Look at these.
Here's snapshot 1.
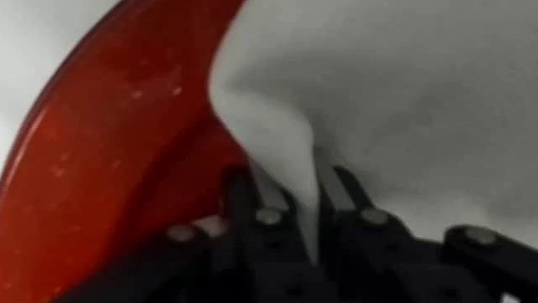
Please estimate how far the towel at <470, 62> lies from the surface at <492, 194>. I get 0.038 metres.
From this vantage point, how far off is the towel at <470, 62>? Estimated at 0.163 metres.
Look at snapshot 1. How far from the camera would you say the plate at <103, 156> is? Maybe 0.165 metres.
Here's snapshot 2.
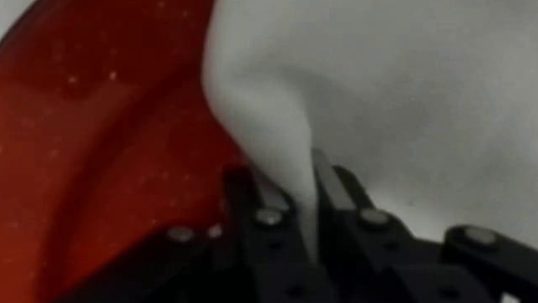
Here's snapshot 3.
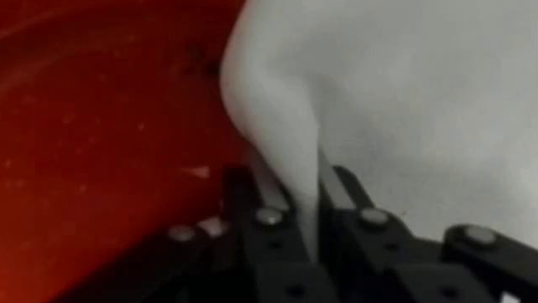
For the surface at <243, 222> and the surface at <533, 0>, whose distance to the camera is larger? The surface at <533, 0> is further away.
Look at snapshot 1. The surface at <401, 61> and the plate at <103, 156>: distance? Estimated: 0.082 metres.
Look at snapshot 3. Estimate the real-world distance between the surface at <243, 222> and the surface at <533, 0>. It's about 0.109 metres.
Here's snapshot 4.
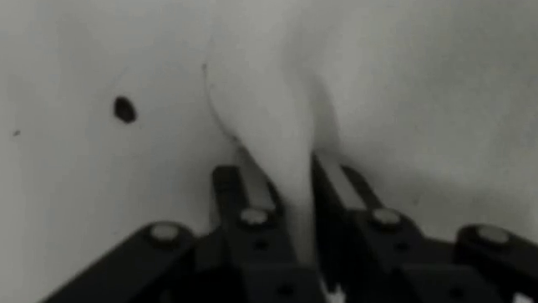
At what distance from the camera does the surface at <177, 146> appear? I'd estimate 0.164 metres.
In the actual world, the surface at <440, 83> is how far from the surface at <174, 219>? 0.079 metres
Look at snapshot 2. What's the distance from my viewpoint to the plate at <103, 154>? 0.166 metres or so.
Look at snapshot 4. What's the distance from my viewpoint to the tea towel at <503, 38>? Somewhere near 0.170 metres.
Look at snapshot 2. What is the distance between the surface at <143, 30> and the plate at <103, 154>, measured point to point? Just about 0.037 metres.
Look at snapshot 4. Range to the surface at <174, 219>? Depth: 0.168 metres.
